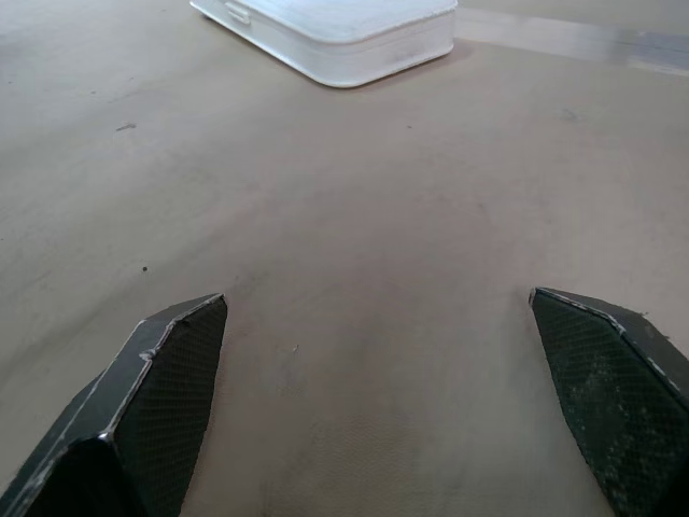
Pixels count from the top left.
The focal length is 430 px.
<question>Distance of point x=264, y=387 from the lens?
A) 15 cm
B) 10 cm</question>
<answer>B)</answer>
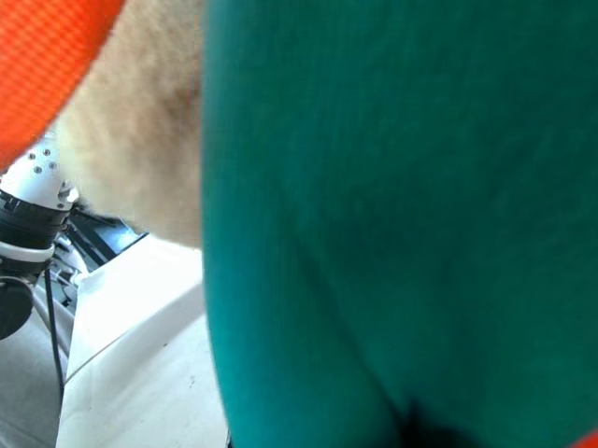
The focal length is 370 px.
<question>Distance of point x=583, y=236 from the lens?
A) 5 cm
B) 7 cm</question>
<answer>A)</answer>
